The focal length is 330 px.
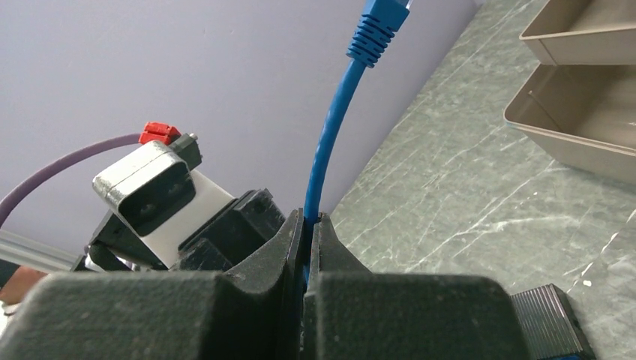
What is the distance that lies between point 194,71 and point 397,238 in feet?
1.66

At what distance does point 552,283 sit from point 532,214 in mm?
91

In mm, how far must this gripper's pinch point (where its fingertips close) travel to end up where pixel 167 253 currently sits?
109

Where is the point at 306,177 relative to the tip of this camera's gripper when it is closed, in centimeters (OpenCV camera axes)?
(-3.6, -2.2, 63.6)

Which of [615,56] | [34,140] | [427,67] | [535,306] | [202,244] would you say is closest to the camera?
[202,244]

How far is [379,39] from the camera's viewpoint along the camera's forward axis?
0.11 m

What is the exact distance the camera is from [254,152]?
729 mm

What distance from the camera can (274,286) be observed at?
0.06 metres

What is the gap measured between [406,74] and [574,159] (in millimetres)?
482

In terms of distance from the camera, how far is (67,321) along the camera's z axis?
30 mm

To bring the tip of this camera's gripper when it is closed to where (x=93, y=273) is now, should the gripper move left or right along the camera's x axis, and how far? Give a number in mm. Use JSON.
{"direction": "left", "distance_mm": 18}

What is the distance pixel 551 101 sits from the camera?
396 mm

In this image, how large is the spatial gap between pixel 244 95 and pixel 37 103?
36.5 centimetres

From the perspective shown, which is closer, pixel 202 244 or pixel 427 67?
pixel 202 244

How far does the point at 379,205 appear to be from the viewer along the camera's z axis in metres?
0.67

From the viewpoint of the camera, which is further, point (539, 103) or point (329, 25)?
point (329, 25)

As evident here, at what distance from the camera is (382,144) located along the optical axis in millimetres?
819

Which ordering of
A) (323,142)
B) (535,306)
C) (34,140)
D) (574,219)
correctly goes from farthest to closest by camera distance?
1. (34,140)
2. (574,219)
3. (535,306)
4. (323,142)

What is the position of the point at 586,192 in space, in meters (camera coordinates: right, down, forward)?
(0.309, 0.016, 0.378)

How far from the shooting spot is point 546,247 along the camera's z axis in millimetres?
382

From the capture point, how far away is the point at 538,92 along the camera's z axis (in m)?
0.39

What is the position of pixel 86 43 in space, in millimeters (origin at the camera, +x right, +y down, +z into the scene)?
(-424, -241, 575)

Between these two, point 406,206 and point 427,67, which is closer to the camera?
point 406,206

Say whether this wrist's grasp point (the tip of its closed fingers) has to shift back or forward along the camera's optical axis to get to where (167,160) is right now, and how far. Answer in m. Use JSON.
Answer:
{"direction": "forward", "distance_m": 0.027}

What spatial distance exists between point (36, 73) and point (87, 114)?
0.10m

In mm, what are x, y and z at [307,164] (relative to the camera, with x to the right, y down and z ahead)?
(-40, -33, 776)

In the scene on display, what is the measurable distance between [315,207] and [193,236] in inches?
4.07
